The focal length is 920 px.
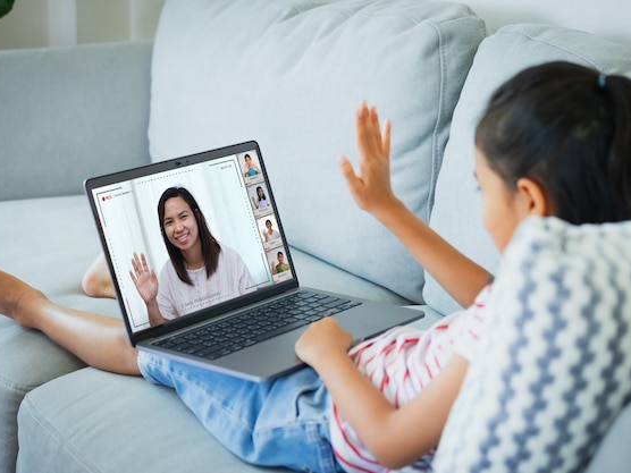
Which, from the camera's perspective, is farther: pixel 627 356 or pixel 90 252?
pixel 90 252

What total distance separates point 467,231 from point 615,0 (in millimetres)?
552

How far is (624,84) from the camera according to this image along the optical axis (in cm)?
91

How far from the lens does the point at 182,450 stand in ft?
3.90

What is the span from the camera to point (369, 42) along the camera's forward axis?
1.67 meters

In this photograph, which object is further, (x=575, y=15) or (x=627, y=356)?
(x=575, y=15)

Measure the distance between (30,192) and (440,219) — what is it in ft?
3.67

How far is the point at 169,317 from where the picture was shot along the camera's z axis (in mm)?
1332

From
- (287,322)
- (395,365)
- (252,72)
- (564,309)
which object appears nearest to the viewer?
(564,309)

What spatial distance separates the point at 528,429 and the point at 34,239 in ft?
4.49

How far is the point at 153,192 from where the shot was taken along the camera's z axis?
4.53 feet

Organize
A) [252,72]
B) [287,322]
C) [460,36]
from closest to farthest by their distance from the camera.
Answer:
[287,322], [460,36], [252,72]

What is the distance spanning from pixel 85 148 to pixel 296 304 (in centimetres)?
99

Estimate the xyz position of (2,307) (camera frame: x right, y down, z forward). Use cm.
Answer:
(-53, 12, 156)

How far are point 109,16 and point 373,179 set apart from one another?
1954 mm

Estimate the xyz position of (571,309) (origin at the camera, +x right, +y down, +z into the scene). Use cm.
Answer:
(21, 6, 75)

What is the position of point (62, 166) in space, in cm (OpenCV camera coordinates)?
(-60, -17, 219)

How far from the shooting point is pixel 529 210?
930mm

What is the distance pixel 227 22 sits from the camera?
202 cm

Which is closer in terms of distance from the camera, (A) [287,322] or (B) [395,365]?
(B) [395,365]

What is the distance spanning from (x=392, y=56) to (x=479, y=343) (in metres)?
0.88

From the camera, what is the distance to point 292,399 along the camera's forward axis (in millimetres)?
1155

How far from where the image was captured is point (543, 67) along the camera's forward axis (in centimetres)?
95
